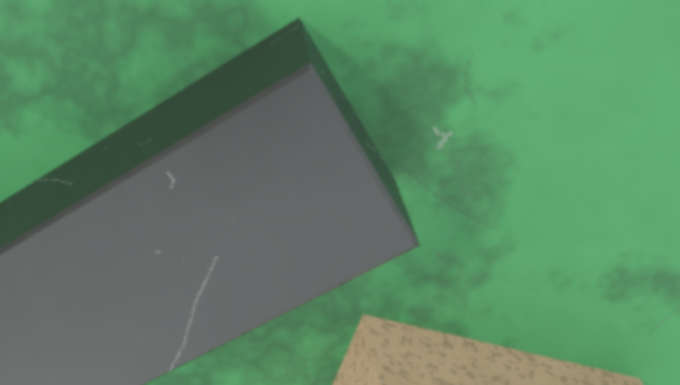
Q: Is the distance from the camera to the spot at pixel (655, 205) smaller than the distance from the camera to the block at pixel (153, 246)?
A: No
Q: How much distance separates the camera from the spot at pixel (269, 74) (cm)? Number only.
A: 16
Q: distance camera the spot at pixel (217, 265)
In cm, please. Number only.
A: 16
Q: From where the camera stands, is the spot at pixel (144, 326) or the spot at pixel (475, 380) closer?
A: spot at pixel (144, 326)
